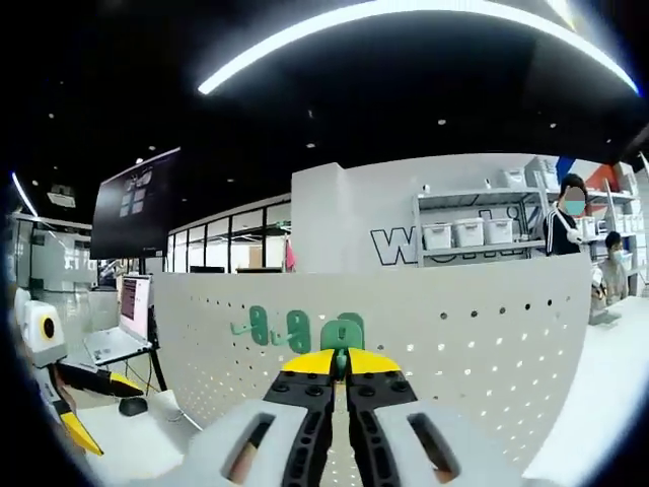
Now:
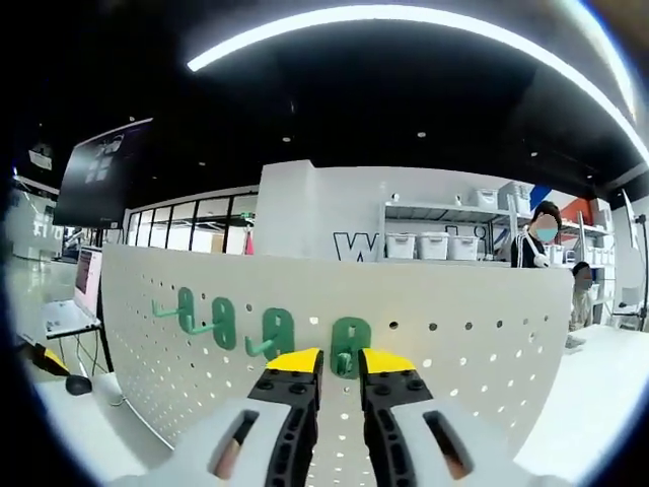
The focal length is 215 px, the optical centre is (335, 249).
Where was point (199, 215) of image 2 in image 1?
[234, 230]
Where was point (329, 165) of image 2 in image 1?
[357, 165]
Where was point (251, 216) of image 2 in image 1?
[287, 224]
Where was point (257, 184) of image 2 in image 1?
[288, 192]
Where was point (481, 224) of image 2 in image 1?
[513, 204]
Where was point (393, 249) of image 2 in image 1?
[431, 240]
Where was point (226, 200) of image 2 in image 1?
[260, 211]
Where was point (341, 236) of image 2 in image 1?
[378, 233]
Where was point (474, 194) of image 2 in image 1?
[502, 175]
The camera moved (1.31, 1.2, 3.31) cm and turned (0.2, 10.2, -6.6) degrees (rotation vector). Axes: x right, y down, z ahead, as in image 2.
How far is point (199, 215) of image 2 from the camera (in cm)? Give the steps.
Same point in image 1: (234, 230)
Lens distortion: too large to triangulate
Depth by eye ≈ 393.3 cm
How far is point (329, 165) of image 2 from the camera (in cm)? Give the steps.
Same point in image 1: (357, 165)
Lens distortion: small
With the camera's turn undone = (357, 165) rotated by (-0.2, -10.2, 6.6) degrees = (328, 167)
Disparity in y = 167 - 165 = 2 px, too small to triangulate
Depth by eye ≈ 299.4 cm
